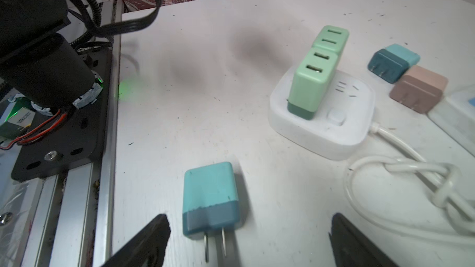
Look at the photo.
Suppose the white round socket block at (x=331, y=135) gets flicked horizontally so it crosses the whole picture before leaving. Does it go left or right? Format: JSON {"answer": "left"}
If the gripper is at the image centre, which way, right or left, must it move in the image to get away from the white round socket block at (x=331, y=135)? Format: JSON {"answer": "left"}
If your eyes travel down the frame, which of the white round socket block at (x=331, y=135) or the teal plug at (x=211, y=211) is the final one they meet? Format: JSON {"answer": "the teal plug"}
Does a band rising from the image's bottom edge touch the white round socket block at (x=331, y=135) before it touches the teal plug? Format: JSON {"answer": "no"}
